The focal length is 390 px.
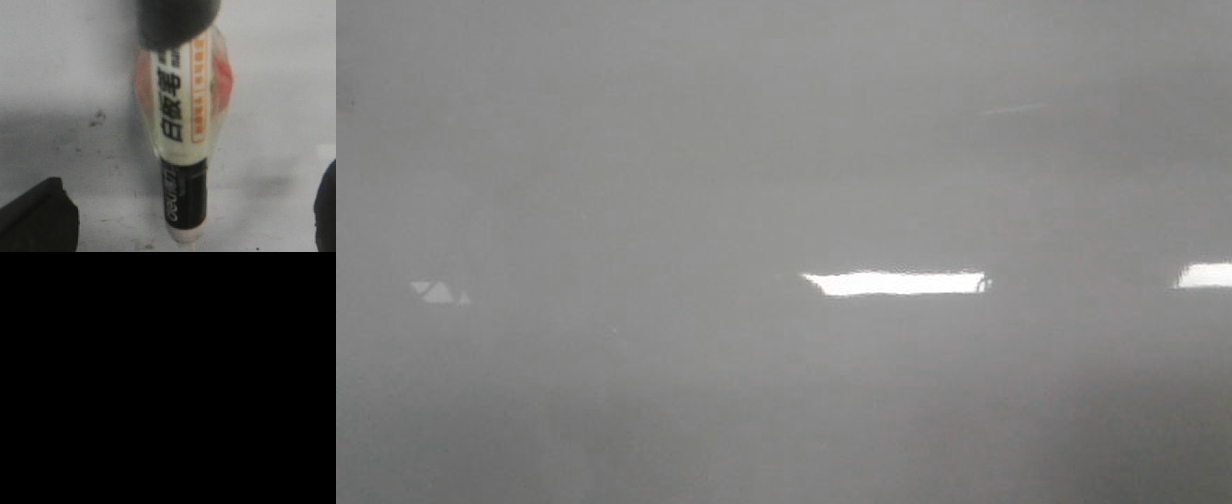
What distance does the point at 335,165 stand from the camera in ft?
0.343

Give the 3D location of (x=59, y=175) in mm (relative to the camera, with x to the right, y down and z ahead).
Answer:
(-41, 19, 153)

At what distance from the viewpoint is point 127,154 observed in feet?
0.476

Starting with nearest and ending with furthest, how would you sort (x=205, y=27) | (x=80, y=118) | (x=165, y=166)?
(x=205, y=27) < (x=165, y=166) < (x=80, y=118)

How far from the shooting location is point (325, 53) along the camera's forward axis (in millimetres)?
116

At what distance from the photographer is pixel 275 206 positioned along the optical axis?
15.6cm

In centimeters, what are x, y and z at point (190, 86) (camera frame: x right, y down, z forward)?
(0.5, -1.0, 9.6)

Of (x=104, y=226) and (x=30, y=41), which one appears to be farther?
(x=104, y=226)

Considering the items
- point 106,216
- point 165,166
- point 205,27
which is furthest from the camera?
point 106,216

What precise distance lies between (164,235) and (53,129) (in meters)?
0.066

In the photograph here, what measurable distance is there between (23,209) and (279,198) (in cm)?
9.8

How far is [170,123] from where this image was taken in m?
0.103

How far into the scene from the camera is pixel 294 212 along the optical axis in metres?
0.157

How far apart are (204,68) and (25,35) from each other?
0.192ft

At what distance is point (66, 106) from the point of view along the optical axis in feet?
0.440

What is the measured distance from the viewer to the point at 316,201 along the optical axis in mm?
110

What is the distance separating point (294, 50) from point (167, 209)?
0.063 m

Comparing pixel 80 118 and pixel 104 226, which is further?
pixel 104 226

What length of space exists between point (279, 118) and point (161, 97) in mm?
50

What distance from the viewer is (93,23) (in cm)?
11.7

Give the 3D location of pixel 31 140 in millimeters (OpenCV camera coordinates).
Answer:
(-48, 5, 144)

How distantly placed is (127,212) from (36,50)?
74 millimetres

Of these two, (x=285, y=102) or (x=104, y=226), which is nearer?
(x=285, y=102)
